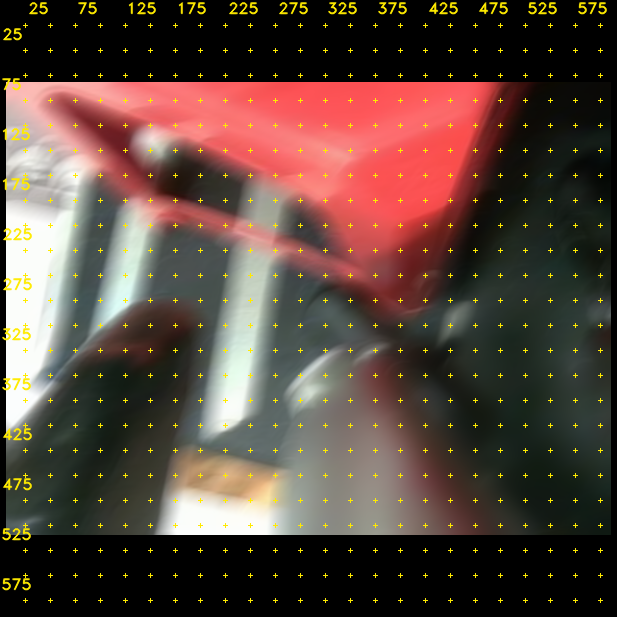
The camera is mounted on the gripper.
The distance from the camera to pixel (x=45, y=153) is 0.731 meters.
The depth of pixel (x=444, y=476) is 0.165 meters.
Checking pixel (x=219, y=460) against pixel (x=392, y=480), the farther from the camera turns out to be pixel (x=219, y=460).
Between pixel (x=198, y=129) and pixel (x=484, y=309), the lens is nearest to pixel (x=198, y=129).
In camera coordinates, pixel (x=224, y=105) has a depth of 0.209 meters.
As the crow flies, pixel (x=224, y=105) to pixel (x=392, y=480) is 0.140 meters.
